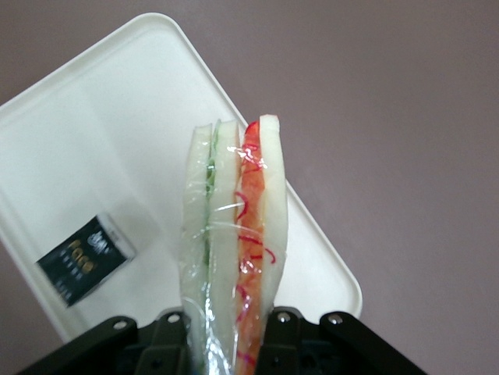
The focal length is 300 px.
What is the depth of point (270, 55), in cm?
32.0
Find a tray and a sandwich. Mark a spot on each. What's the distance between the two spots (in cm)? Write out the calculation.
Tray: at (101, 156), depth ~ 31.2 cm
Sandwich: at (234, 234), depth ~ 11.9 cm
Gap across the image ~ 15.9 cm
Depth gap = 31.2 - 11.9 = 19.3 cm
Total distance = sqrt(gap across the image**2 + depth gap**2) = sqrt(15.9**2 + 19.3**2) = 25.0 cm
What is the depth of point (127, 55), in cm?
31.9
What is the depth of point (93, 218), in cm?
28.6
